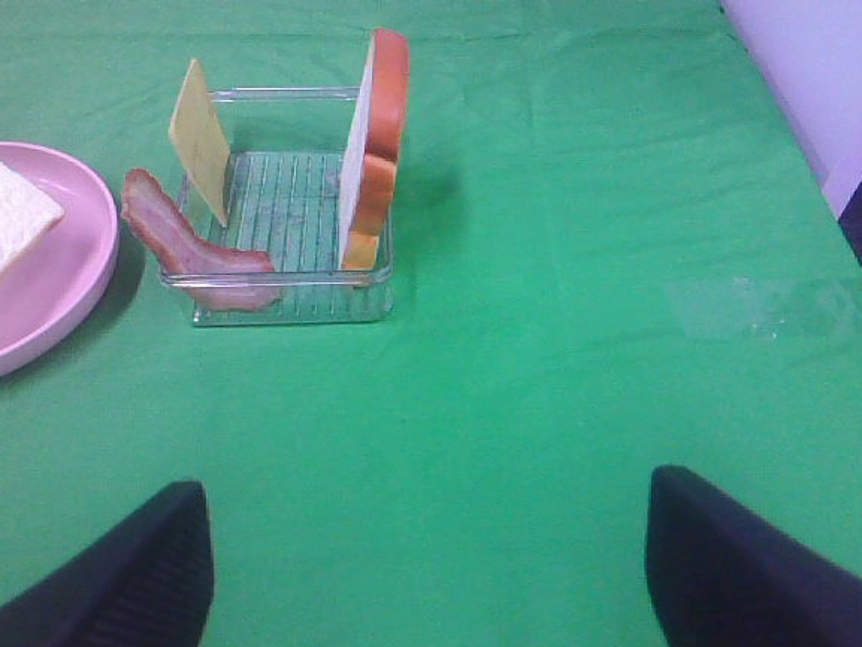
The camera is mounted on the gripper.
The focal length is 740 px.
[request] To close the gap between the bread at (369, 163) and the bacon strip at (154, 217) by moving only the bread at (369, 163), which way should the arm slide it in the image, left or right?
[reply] Left
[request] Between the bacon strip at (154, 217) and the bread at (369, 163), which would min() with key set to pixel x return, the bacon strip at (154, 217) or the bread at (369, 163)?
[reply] The bacon strip
